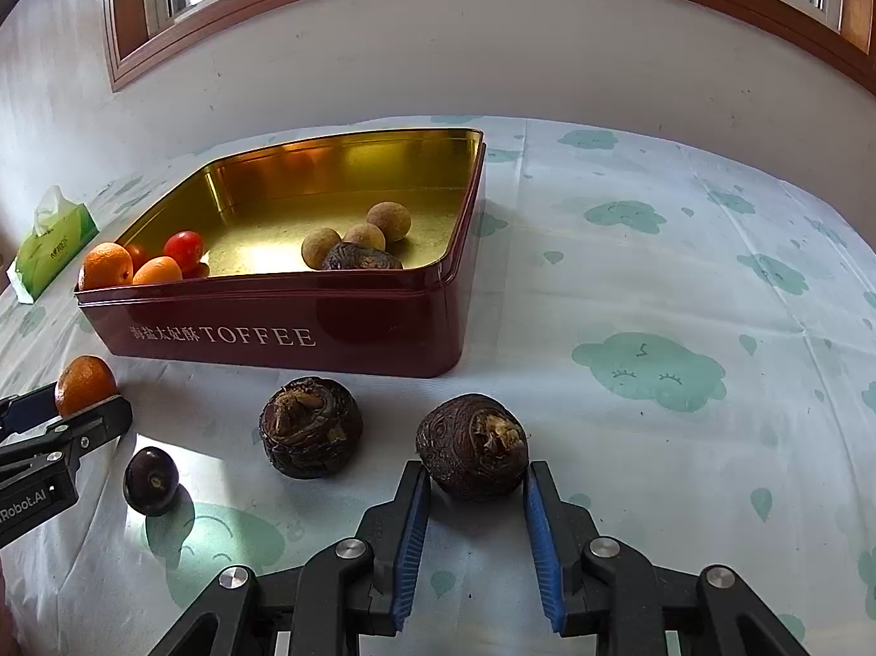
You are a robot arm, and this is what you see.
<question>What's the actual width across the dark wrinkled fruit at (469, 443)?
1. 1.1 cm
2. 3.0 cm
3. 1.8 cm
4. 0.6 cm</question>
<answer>2.</answer>
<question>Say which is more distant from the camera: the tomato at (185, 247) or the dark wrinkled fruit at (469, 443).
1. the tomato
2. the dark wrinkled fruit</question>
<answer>1.</answer>
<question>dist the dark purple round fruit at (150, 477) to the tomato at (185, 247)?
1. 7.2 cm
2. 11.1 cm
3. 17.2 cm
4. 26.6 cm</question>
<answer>3.</answer>
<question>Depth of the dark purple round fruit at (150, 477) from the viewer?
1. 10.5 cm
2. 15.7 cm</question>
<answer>1.</answer>
